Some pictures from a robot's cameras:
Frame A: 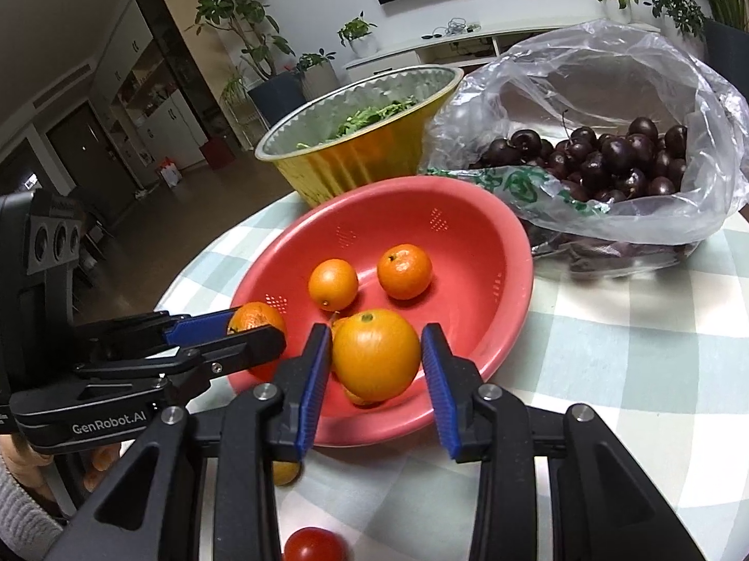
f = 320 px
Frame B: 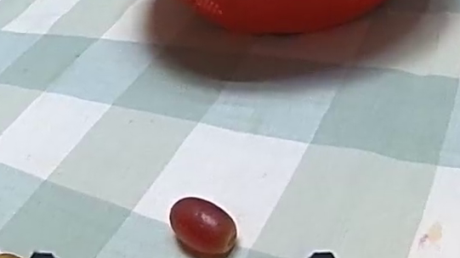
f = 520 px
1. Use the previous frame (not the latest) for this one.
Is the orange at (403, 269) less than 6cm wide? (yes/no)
yes
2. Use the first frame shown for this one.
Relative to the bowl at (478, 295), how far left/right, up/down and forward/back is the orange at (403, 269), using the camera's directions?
left: 4.8cm, then up: 1.7cm, then forward: 1.6cm
